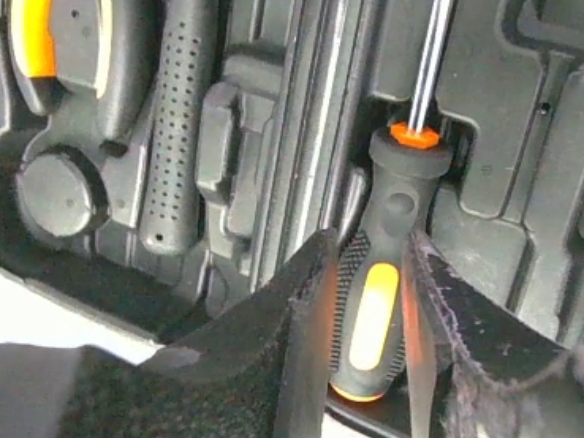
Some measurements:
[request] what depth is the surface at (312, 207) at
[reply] 19.9 centimeters
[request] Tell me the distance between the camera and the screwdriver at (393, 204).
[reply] 19.3 centimeters
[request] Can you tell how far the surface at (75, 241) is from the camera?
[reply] 27.6 centimeters
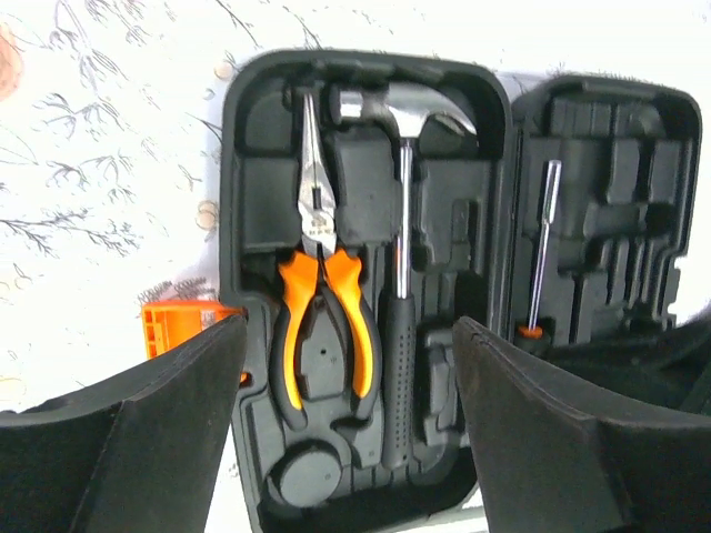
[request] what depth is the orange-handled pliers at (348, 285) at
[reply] 21.2 centimeters
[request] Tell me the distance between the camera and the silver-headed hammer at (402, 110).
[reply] 20.5 centimeters
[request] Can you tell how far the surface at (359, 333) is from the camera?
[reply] 22.2 centimeters
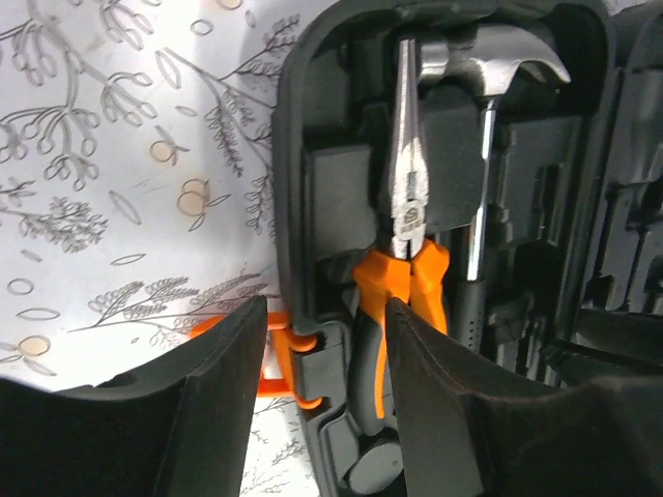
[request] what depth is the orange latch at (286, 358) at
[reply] 15.5 centimeters
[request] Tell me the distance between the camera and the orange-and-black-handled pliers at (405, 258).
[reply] 15.3 centimeters
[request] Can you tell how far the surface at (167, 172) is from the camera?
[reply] 13.7 centimeters
